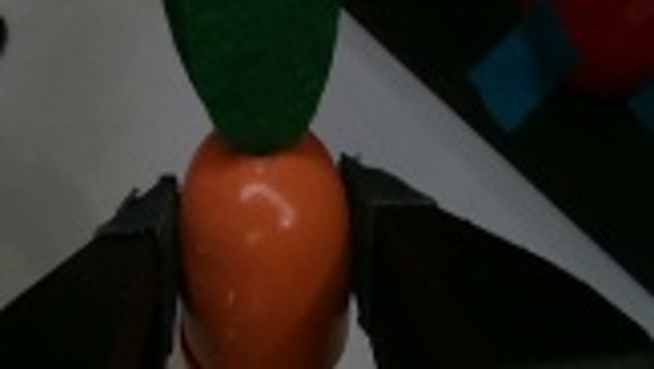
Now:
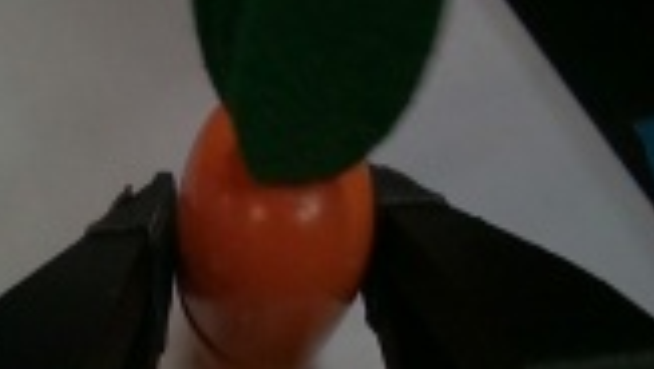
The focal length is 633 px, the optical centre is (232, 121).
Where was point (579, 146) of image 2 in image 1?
[429, 118]
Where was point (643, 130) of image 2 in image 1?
[476, 75]
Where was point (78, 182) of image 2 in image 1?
hidden
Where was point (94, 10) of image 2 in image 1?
[29, 194]
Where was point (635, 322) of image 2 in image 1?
on the gripper
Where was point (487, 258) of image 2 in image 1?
on the gripper
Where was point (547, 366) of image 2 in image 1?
on the gripper
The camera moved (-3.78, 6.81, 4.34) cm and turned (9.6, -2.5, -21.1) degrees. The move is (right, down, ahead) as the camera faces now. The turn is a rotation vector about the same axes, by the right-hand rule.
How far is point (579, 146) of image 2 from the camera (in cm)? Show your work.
Match in image 1: (429, 118)
Lens distortion: small
Corrected for the turn = (429, 118) rotated by (-9.6, 2.5, 21.1) degrees = (432, 303)
Shift in y = 303 − 146 = 157 px
Pixels from centre = 303 − 121 = 182 px
Depth = (focal length × move down − pixels from centre × move ahead) ÷ shift = (633 × 6.81 − 182 × 4.34) ÷ 157 = (4310.73 − 789.88) ÷ 157 = 3520.85 ÷ 157 = 22.4 cm
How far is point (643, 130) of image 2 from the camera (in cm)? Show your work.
Match in image 1: (476, 75)
Lens distortion: small, but non-square pixels can throw off triangulation
Estimated depth ≈ 22.0 cm
